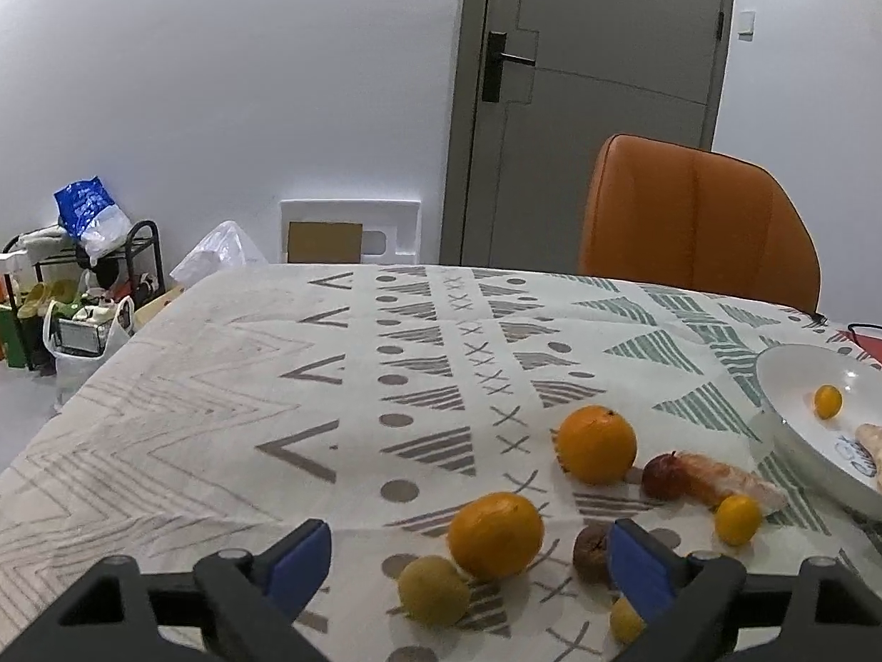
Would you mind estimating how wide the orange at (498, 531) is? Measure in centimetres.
Probably around 3.9 centimeters.
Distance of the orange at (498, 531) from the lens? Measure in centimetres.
About 20.1 centimeters.
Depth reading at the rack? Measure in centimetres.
Close to 150.3 centimeters.
